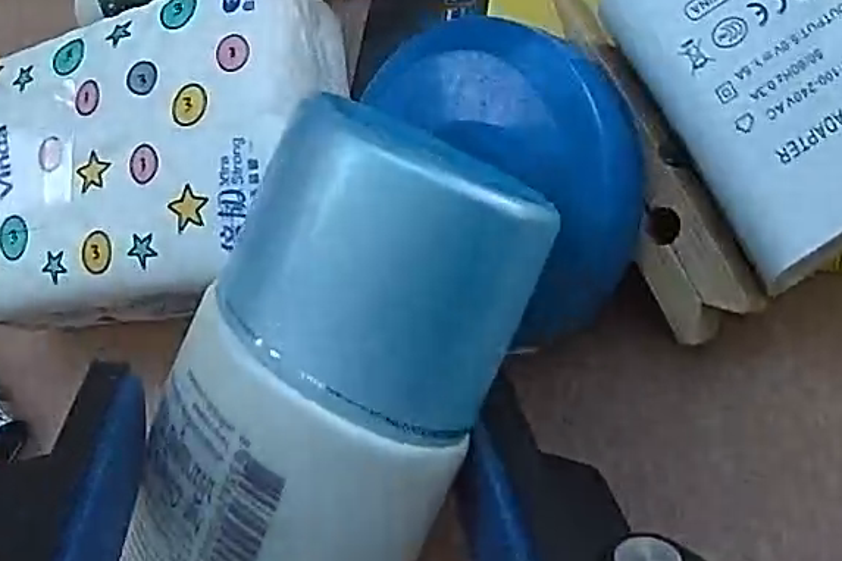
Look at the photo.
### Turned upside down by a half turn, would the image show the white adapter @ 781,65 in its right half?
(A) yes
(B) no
B

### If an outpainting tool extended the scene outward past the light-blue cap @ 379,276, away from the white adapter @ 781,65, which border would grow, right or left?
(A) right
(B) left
B

